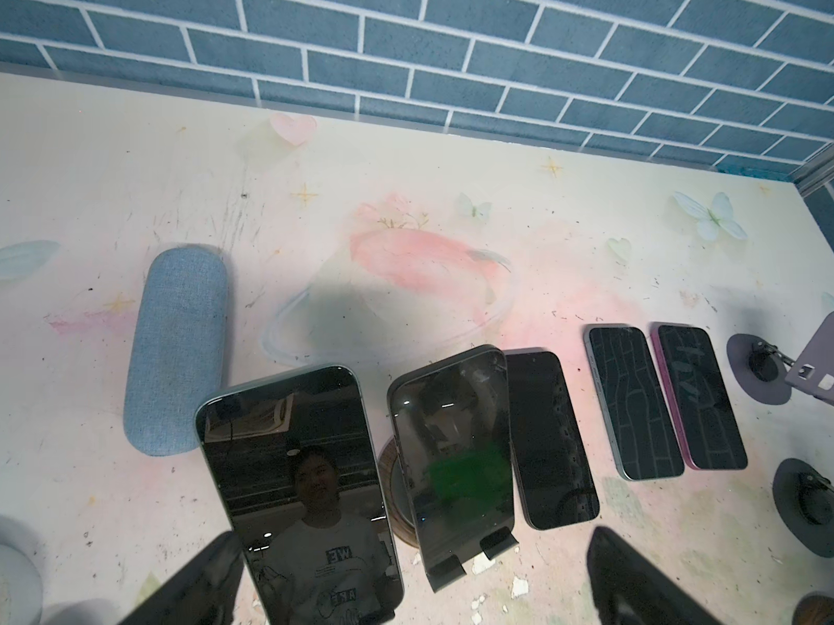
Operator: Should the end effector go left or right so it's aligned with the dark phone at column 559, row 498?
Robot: right
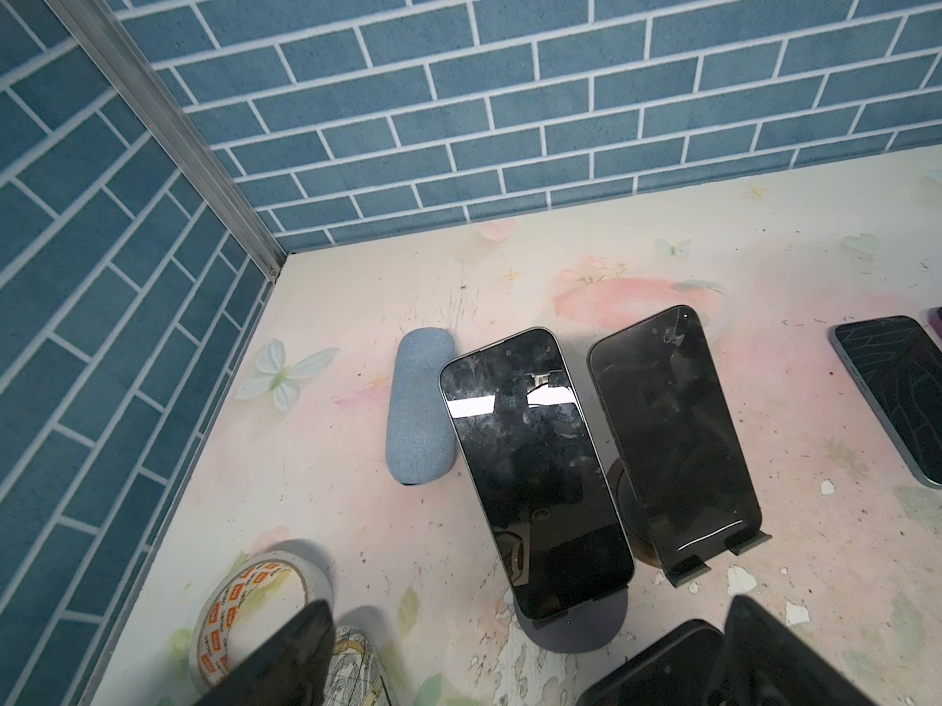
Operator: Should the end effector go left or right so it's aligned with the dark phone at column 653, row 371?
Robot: right
